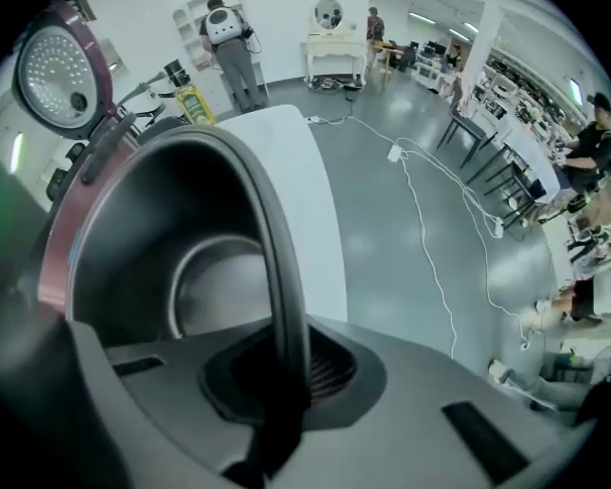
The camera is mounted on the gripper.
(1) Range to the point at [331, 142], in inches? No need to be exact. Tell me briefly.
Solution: 49 inches from the camera.
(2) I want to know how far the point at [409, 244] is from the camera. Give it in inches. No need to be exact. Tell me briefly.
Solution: The point at [409, 244] sits about 35 inches away.
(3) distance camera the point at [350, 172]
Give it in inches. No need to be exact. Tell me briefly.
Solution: Roughly 44 inches from the viewpoint.
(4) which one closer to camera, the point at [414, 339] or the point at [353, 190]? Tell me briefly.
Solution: It looks like the point at [414, 339] is nearer.
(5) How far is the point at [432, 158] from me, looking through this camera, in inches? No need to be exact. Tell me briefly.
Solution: Roughly 44 inches.
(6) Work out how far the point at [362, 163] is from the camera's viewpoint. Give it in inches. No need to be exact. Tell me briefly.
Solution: About 45 inches from the camera.
